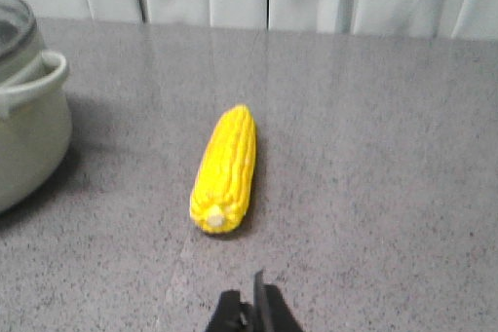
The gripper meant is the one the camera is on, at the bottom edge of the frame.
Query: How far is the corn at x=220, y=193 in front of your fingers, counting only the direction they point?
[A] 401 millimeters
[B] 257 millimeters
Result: B
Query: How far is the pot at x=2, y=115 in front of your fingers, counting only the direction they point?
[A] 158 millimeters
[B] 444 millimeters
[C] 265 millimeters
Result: C
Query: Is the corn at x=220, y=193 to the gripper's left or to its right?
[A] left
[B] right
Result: A
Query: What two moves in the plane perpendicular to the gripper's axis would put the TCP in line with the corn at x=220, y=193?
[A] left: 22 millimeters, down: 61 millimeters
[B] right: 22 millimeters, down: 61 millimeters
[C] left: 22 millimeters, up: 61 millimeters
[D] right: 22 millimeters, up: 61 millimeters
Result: A
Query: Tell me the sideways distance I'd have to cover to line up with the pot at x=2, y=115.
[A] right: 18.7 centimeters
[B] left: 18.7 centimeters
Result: B
